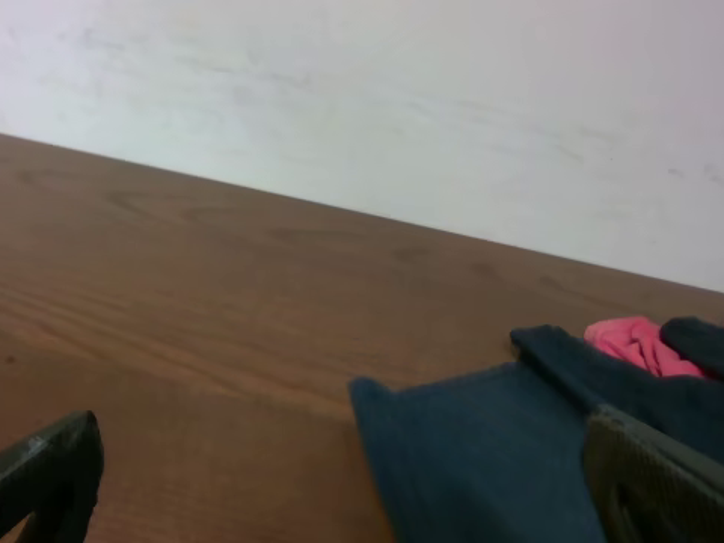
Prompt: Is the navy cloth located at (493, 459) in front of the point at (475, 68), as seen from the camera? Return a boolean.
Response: True

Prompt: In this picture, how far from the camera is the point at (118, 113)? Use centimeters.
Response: About 59.2 centimeters.

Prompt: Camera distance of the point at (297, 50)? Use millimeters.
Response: About 537 millimeters.

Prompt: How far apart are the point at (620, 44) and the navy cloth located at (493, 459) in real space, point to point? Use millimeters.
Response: About 441 millimeters.

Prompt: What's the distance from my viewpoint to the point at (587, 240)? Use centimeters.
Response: About 61.0 centimeters.

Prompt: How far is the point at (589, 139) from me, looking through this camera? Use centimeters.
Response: About 55.5 centimeters.

